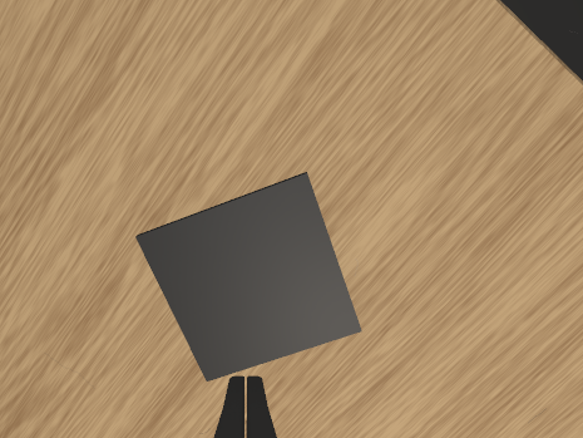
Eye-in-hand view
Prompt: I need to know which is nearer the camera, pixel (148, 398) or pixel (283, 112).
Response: Pixel (283, 112).

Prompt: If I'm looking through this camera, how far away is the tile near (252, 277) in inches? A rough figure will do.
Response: 8 in.

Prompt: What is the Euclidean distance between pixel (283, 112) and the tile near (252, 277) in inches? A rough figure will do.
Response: 3 in.

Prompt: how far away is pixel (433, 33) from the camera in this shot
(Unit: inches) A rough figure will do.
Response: 7 in.

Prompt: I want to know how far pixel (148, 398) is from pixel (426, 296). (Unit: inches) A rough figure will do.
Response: 6 in.

